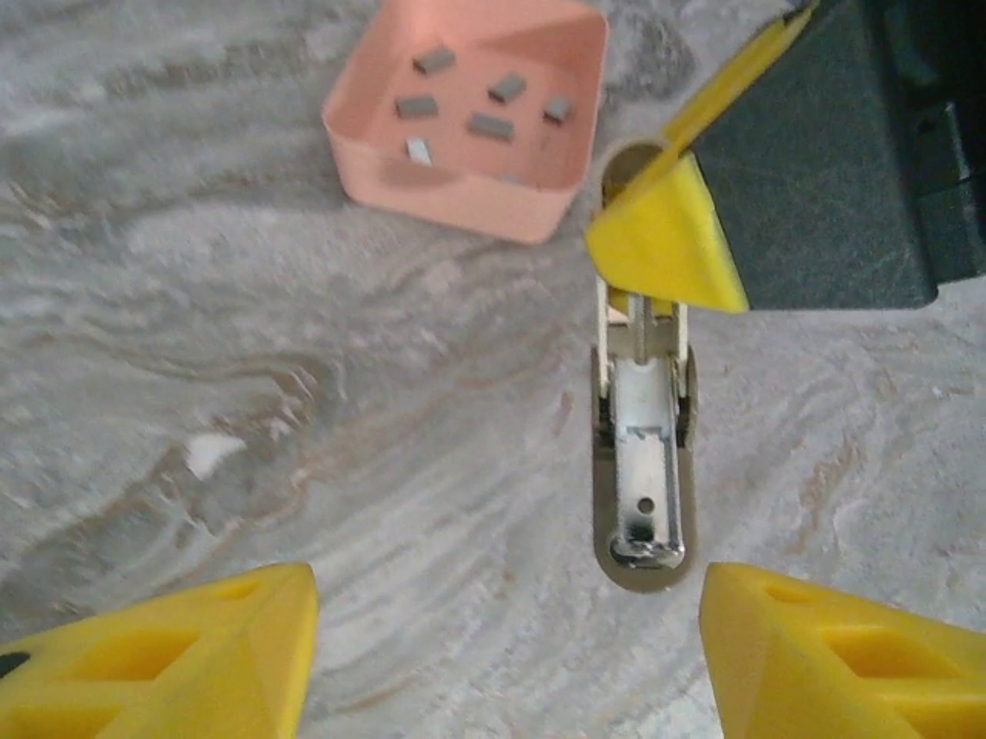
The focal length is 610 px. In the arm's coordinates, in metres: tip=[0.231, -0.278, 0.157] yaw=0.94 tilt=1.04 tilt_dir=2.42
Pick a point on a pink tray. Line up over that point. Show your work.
Pink tray: at (464, 191)
Spot straight below the gripper: (447, 691)
Error right in the picture ≈ -0.005 m, after correcting for the viewing angle (in raw pixels, the point is right of the landing spot)
Error up in the picture ≈ 0.210 m
Picture right, in the arm's axes = (cos(yaw), sin(yaw)) = (cos(0.94), sin(0.94)) = (0.590, 0.808)
Picture up, in the arm's axes = (-sin(yaw), cos(yaw)) = (-0.808, 0.590)
Move = error right * picture right + error up * picture up = -0.005 * (0.590, 0.808) + 0.210 * (-0.808, 0.590) = (-0.173, 0.120) m
Target = tip + move = (0.231, -0.278) + (-0.173, 0.120) = (0.058, -0.158) m
Length of the move = sqrt((-0.173)^2 + 0.120^2) = 0.211 m
Already lined up (within 0.02 m)? 0.211 >= 0.02, so no
